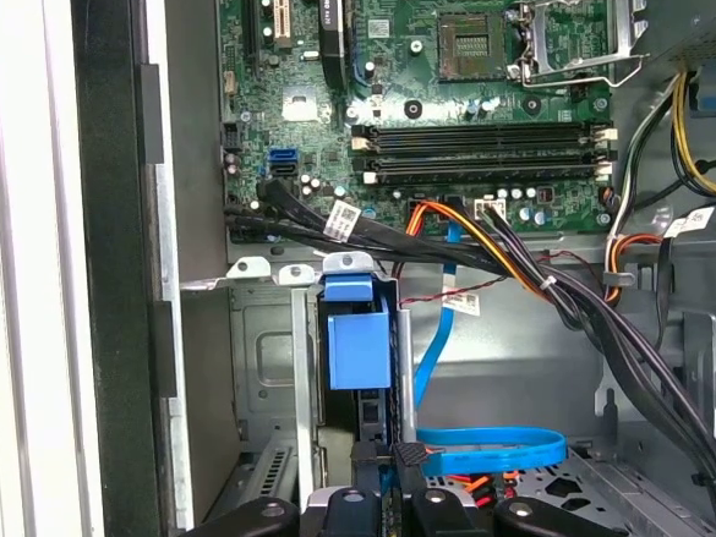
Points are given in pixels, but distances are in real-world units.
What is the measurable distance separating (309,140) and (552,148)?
0.497 feet

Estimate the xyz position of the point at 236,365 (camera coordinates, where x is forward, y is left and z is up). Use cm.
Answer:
(32.0, 8.0, -6.4)

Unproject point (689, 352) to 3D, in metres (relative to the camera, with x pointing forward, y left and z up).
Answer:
(0.307, -0.211, -0.054)

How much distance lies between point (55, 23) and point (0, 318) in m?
0.20

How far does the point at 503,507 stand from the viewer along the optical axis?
10.9 cm

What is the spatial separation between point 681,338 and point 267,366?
272 millimetres

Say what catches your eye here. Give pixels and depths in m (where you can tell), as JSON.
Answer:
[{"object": "disk", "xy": [360, 346], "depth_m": 0.168}, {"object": "metal drive cage", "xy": [264, 383], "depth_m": 0.322}, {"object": "blue data cable", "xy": [491, 450]}, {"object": "motherboard", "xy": [457, 103], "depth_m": 0.306}]

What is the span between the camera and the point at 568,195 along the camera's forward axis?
307 millimetres

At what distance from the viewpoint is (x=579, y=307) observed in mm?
252

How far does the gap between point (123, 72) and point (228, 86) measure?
0.16 m

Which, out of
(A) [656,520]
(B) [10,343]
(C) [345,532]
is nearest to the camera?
(C) [345,532]

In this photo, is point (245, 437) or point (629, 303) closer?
point (629, 303)

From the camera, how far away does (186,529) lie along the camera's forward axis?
158 millimetres

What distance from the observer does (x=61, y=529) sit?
328 mm

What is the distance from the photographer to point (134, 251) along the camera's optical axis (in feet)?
0.49

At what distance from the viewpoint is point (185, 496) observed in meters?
0.16

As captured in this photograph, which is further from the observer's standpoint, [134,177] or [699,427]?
[699,427]

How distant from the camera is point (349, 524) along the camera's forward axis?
0.10 m
